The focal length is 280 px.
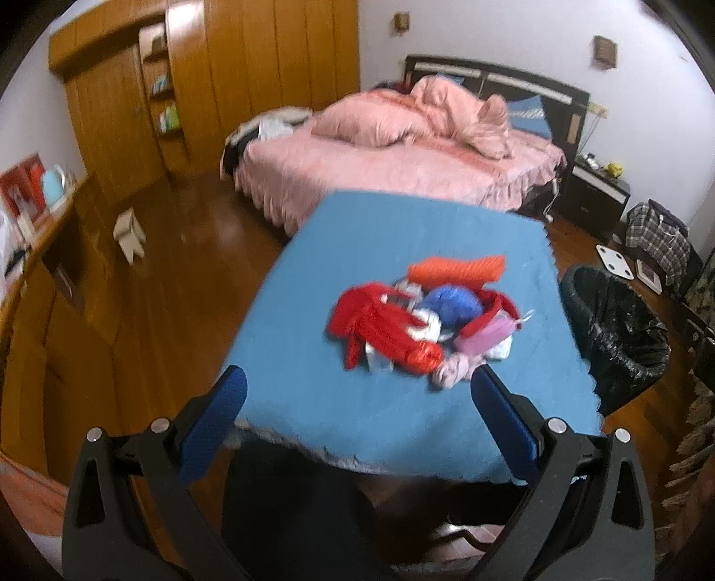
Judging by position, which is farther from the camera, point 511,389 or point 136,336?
point 136,336

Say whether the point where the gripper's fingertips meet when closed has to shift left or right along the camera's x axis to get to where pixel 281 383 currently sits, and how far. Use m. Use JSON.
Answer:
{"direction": "left", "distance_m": 0.105}

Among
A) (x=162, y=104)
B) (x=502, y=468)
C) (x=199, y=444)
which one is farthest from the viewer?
(x=162, y=104)

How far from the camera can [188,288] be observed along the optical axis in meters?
1.235

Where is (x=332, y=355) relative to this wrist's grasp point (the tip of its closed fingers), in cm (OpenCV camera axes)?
(-3.8, 5.3, 24.9)

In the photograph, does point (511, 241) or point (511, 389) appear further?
point (511, 241)

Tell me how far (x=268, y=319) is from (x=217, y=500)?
67.8cm

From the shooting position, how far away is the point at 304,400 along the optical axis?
33.4 cm

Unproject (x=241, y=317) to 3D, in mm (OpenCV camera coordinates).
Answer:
(-503, 106, 1099)

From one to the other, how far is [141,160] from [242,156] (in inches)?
87.77

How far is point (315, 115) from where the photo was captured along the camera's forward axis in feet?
5.727

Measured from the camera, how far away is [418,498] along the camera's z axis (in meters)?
0.611

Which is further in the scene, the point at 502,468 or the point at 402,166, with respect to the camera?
the point at 402,166

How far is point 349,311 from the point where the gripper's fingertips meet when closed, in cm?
24.2

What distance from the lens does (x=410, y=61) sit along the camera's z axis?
2169 millimetres

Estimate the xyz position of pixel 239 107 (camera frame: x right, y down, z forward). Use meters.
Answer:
(-1.308, -2.019, 2.277)

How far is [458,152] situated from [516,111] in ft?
3.746

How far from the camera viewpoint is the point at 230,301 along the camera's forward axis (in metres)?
1.166

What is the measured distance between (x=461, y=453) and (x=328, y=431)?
0.166m

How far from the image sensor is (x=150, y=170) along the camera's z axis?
94.52 inches

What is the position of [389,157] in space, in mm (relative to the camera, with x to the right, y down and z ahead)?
(121, -554, 1029)

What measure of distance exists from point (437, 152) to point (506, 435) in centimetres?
128.0

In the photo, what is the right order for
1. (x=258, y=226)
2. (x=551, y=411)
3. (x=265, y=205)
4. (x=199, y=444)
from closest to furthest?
(x=199, y=444) < (x=551, y=411) < (x=265, y=205) < (x=258, y=226)

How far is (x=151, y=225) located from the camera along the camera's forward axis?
5.785ft

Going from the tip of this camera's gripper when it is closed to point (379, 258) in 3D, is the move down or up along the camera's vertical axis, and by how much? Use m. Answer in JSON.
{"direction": "up", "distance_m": 0.102}

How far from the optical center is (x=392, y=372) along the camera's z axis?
1.176 ft

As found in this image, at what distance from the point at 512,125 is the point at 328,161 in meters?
1.593
